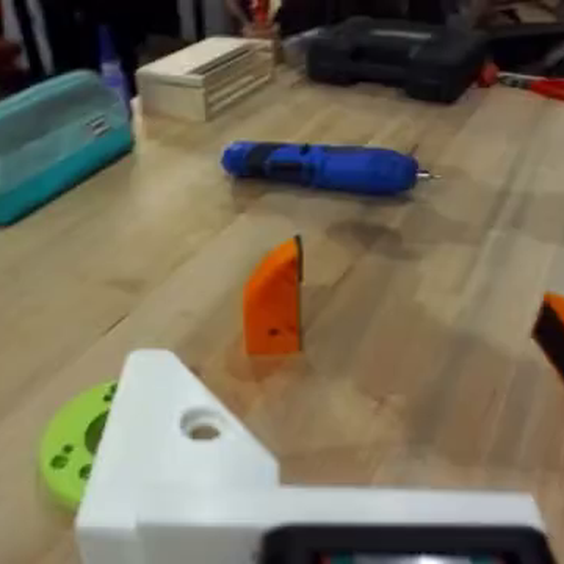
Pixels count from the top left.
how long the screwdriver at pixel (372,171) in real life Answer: 0.226m
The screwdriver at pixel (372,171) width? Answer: 0.043m
